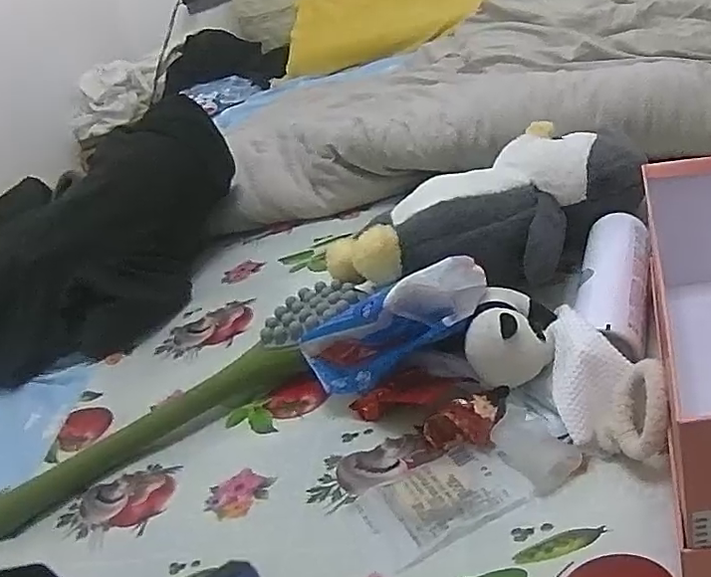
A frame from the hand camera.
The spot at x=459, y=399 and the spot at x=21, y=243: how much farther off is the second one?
~366 millimeters.
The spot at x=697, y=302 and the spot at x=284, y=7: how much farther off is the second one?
~1592 millimeters.
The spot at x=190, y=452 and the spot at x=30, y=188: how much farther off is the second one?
~576 millimeters.
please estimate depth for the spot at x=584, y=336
~492 millimeters.
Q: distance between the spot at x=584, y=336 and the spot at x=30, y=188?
~1047 millimeters.
